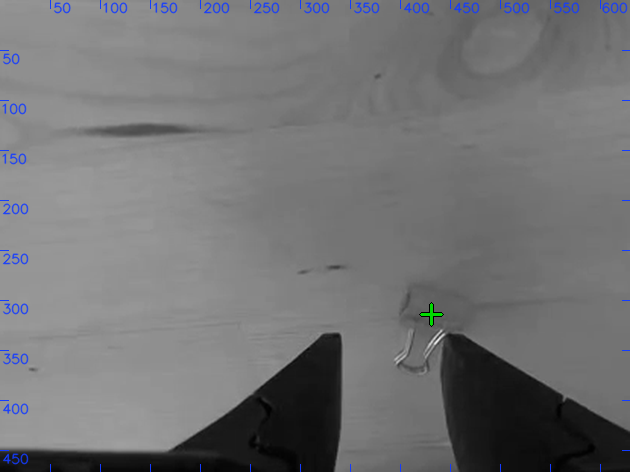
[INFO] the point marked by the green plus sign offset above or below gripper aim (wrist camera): up: 0.004 m
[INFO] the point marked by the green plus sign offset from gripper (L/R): right: 0.010 m
